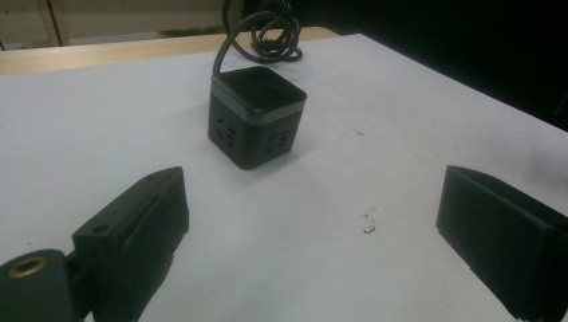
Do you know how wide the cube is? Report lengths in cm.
7.4

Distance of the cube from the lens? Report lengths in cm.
20.4

